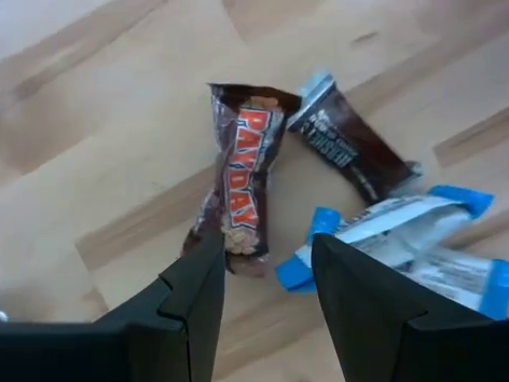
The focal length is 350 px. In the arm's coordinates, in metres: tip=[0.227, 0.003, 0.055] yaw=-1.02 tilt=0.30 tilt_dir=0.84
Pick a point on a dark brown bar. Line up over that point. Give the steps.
Dark brown bar: pixel (349, 148)
Going straight down, the gripper lands at: (278, 219)
Offset right in the image ≈ 0.032 m
Offset up in the image ≈ 0.034 m
Image right, in the arm's axes = (cos(yaw), sin(yaw)) = (cos(-1.02), sin(-1.02)) = (0.523, -0.852)
Image up, in the arm's axes = (-sin(yaw), cos(yaw)) = (0.852, 0.523)
Move = offset right · image right + offset up · image up = 0.032 · (0.523, -0.852) + 0.034 · (0.852, 0.523) = (0.046, -0.009) m
Goal = tip + move = (0.227, 0.003) + (0.046, -0.009) = (0.273, -0.006) m
Length of the move = √(0.046² + (-0.009)²) = 0.047 m
Lined up to begin with (within 0.02 m)? 0.047 ≥ 0.02, so no
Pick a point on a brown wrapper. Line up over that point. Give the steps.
Brown wrapper: pixel (246, 194)
Going straight down, the gripper lands at: (278, 219)
Offset right in the image ≈ -0.014 m
Offset up in the image ≈ 0.015 m
Image right, in the arm's axes = (cos(yaw), sin(yaw)) = (cos(-1.02), sin(-1.02)) = (0.523, -0.852)
Image up, in the arm's axes = (-sin(yaw), cos(yaw)) = (0.852, 0.523)
Move = offset right · image right + offset up · image up = -0.014 · (0.523, -0.852) + 0.015 · (0.852, 0.523) = (0.005, 0.020) m
Goal = tip + move = (0.227, 0.003) + (0.005, 0.020) = (0.232, 0.023) m
Length of the move = √(0.005² + 0.020²) = 0.021 m
Lined up to begin with (within 0.02 m)? 0.021 ≥ 0.02, so no
